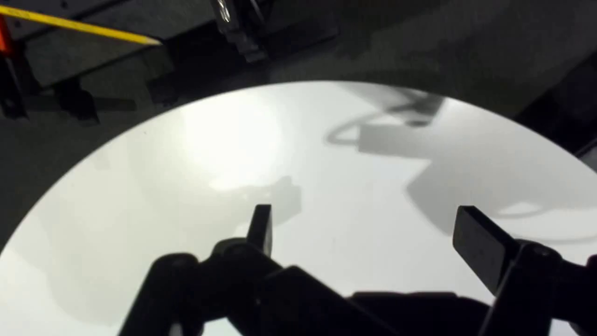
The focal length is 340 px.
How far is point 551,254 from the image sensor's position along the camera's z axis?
11.4cm

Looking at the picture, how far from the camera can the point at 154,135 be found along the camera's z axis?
404mm

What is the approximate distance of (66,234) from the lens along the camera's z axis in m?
0.434

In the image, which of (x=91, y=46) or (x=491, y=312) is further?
(x=91, y=46)

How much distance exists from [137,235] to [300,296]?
0.400 m

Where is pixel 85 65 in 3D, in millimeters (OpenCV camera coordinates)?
(-222, -108, 355)

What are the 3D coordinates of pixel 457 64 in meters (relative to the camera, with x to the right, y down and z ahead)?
(0.529, -0.354, 1.149)

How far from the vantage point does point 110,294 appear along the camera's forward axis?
0.445m

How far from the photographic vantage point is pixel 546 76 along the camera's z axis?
1.141 meters

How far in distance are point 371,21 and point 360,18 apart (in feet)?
0.128

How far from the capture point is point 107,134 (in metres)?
1.152

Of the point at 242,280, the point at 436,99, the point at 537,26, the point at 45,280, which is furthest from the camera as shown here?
the point at 537,26

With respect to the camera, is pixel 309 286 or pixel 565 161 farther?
pixel 565 161

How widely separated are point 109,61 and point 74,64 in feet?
0.118

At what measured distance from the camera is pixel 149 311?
0.087m

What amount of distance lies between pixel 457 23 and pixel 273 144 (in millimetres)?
1016

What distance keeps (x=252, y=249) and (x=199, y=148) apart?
31.0 cm

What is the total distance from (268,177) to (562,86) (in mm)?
1205

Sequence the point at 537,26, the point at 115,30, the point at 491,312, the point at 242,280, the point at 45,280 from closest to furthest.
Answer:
the point at 491,312, the point at 242,280, the point at 115,30, the point at 45,280, the point at 537,26

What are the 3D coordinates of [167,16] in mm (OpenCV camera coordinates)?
(-132, -153, 340)

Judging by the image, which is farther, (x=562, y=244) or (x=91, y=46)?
(x=562, y=244)

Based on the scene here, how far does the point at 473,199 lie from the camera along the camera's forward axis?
39.7cm

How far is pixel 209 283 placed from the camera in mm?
110
